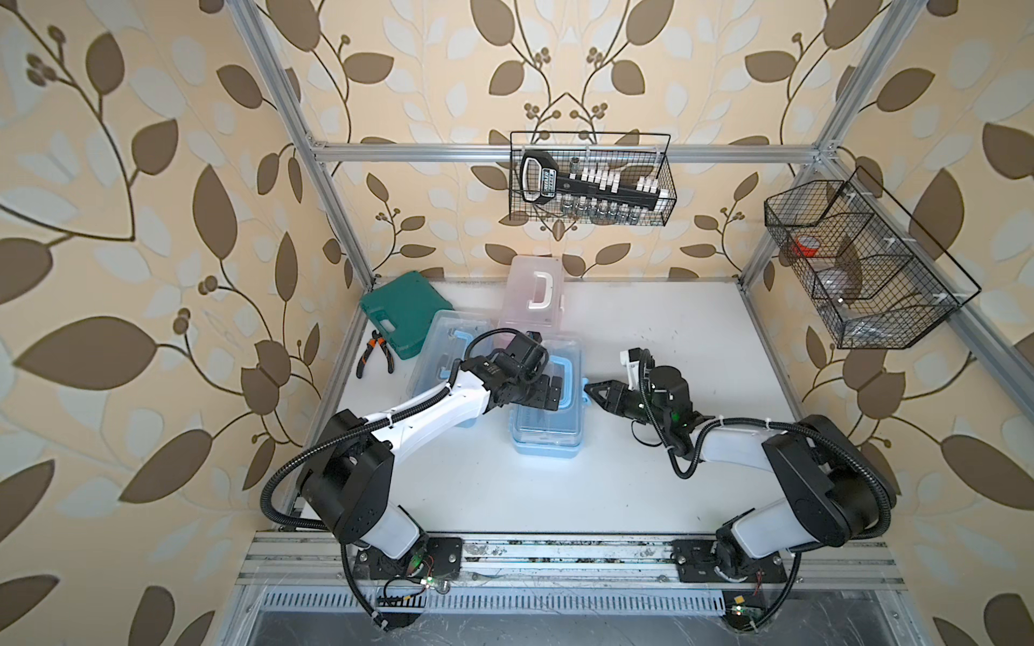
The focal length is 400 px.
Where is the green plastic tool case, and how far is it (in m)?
(404, 306), 1.092 m
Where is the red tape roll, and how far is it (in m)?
(805, 245), 0.822 m
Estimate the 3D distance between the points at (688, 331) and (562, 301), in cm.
36.3
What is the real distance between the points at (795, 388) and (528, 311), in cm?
73.3
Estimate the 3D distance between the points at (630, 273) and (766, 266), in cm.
39.4
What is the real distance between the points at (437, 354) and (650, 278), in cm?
70.5
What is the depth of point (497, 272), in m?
1.219
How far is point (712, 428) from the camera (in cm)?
62.8
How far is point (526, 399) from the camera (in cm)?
74.4
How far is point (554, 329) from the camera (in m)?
0.991
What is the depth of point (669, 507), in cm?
82.2
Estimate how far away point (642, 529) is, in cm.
79.0
